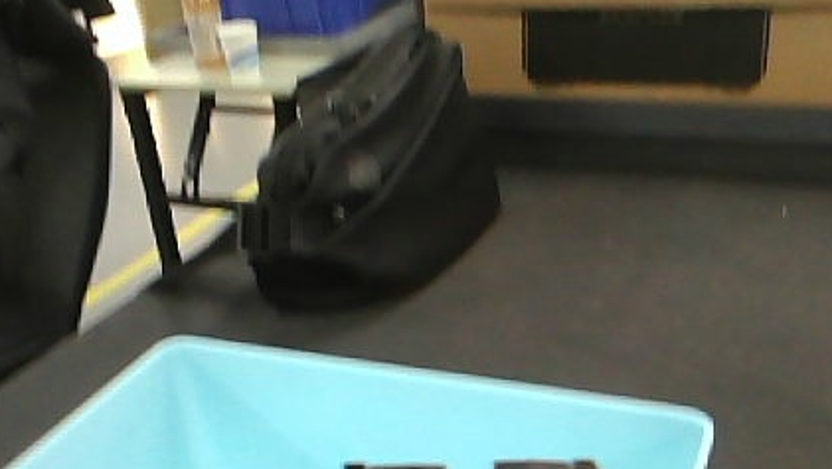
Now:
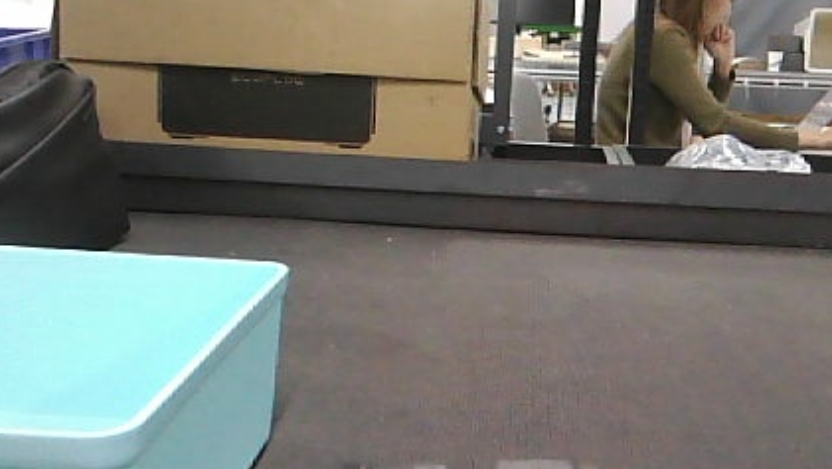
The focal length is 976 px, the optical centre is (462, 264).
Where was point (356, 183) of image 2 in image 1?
[744, 134]
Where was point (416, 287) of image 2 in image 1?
[828, 306]
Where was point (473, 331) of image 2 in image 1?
out of view
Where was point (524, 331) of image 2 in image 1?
out of view
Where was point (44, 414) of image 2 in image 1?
out of view
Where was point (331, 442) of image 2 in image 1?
out of view
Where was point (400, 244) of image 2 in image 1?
[800, 220]
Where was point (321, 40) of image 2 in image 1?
out of view
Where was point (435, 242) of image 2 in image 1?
out of view
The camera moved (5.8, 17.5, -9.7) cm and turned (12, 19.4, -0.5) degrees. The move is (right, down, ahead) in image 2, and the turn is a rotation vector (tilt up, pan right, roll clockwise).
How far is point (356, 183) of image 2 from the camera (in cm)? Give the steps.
Match in image 1: (744, 134)
Lens distortion: small
Corrected for the turn = (744, 134) rotated by (-12, -19.4, 0.5) degrees = (404, 343)
Shift in y = 343 - 183 = 160 px
Pixels from centre = 343 - 264 = 79 px
Depth = (focal length * move down - pixels from centre * move ahead) / shift = (976 * 17.5 - 79 * (-9.7)) / 160 = (17080 - (-766.3)) / 160 = 17846.3 / 160 = 111.5 cm
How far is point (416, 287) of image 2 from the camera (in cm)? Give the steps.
Match in image 1: (828, 306)
Lens distortion: small
Corrected for the turn = (828, 306) rotated by (-12, -19.4, 0.5) degrees = (485, 510)
Shift in y = 510 - 287 = 223 px
Pixels from centre = 510 - 264 = 246 px
Depth = (focal length * move down - pixels from centre * move ahead) / shift = (976 * 17.5 - 246 * (-9.7)) / 223 = (17080 - (-2386.2)) / 223 = 19466.2 / 223 = 87.3 cm
